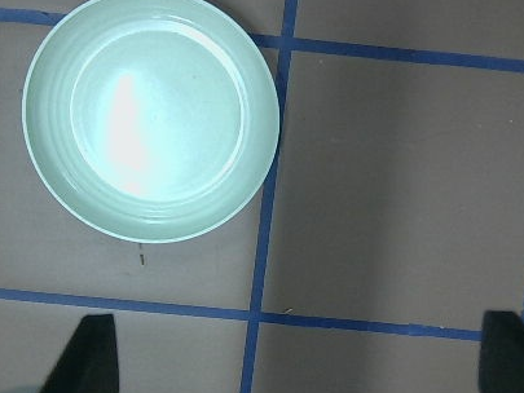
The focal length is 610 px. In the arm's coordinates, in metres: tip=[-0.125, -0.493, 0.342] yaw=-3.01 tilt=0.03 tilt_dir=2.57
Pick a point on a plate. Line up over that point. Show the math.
Plate: at (149, 101)
Spot straight below the gripper: (268, 139)
Gap right in the picture: about -0.093 m
Gap up in the picture: about 0.029 m
Picture right, in the arm's axes = (cos(yaw), sin(yaw)) = (cos(-3.01), sin(-3.01)) = (-0.991, -0.131)
Picture up, in the arm's axes = (-sin(yaw), cos(yaw)) = (0.131, -0.991)
Move = gap right * picture right + gap up * picture up = -0.093 * (-0.991, -0.131) + 0.029 * (0.131, -0.991) = (0.096, -0.017) m
Goal = tip + move = (-0.125, -0.493) + (0.096, -0.017) = (-0.029, -0.510) m
Length of the move = sqrt(0.096^2 + (-0.017)^2) = 0.097 m
Lined up before moving (within 0.02 m)? 0.097 >= 0.02, so no
